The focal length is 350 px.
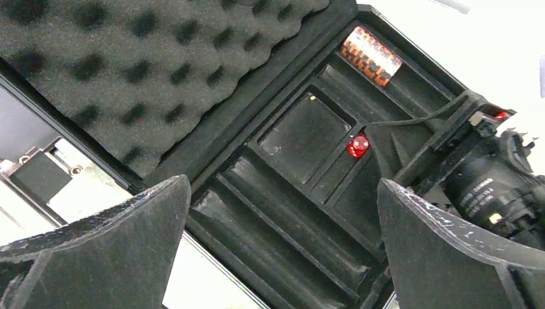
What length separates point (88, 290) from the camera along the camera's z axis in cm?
8.2

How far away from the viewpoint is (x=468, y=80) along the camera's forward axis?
0.443m

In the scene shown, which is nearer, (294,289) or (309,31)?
(294,289)

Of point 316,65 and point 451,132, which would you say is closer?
point 451,132

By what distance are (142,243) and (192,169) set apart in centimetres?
20.2

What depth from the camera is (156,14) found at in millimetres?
262

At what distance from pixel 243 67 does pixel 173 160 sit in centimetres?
10.8

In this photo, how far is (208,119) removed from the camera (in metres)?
0.331

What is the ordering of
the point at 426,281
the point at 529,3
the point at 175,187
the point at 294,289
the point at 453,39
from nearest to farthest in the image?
the point at 426,281 < the point at 175,187 < the point at 294,289 < the point at 453,39 < the point at 529,3

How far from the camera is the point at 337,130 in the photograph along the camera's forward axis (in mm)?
389

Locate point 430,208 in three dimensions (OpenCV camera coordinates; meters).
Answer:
(0.049, 0.017, 0.103)

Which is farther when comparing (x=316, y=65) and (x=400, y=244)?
(x=316, y=65)

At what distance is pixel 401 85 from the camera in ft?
1.345

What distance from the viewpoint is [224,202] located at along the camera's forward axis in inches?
13.60

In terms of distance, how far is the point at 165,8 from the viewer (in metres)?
0.264

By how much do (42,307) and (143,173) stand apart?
9.44 inches

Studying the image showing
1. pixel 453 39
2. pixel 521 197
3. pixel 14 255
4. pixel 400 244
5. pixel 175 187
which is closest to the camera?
pixel 14 255

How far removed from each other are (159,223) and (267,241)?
0.232 metres

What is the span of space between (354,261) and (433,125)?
0.537 feet

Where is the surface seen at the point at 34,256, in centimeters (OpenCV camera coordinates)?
(-4.5, 1.9, 6.9)

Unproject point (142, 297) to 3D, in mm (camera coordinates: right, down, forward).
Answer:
(-40, 44, 110)

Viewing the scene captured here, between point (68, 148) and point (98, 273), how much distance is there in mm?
322

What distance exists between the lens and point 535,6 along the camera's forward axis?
1.633 feet
